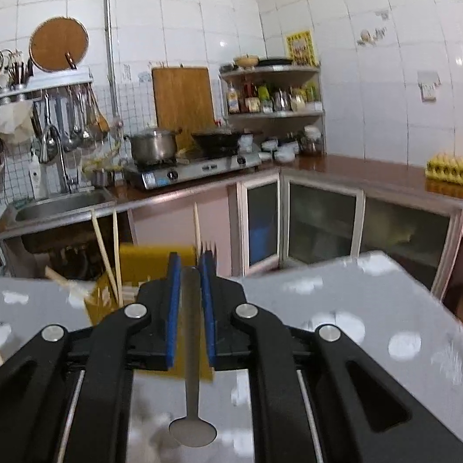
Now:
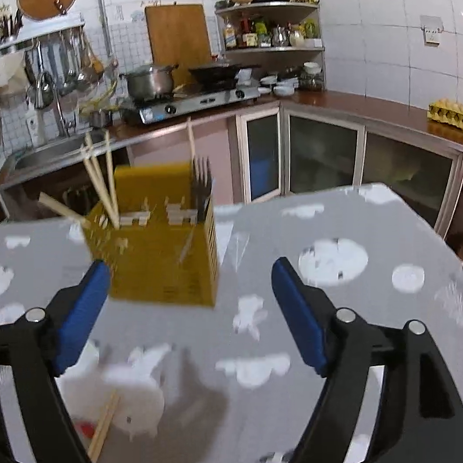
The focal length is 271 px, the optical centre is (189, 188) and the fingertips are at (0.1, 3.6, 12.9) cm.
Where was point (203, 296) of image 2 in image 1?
[201, 371]
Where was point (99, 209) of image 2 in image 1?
[103, 282]
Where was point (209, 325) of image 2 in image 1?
[207, 398]
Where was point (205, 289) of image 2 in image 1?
[204, 364]
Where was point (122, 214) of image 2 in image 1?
[125, 290]
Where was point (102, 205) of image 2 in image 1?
[106, 279]
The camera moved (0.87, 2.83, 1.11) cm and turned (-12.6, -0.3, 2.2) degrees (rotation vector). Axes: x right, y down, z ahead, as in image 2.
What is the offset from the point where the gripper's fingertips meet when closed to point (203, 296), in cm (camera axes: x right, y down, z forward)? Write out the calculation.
In image 1: (201, 371)
Lens distortion: too large to triangulate
Depth: about 31.7 cm
Right of the camera: about 1.7 cm
Down from the camera: about 13.5 cm
Offset = (right, down, depth) - fingertips = (1.7, 13.5, 31.7) - (0.1, 3.6, 12.9) = (1.6, 9.9, 18.8) cm
Between the fingers? no
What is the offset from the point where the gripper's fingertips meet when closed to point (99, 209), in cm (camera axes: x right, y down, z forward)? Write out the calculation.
In image 1: (103, 282)
Lens distortion: too large to triangulate
Depth: about 34.4 cm
Right of the camera: about -11.8 cm
Down from the camera: about 2.8 cm
Offset = (right, down, depth) - fingertips = (-11.8, 2.8, 34.4) - (0.1, 3.6, 12.9) = (-11.9, -0.8, 21.5) cm
Between the fingers? no
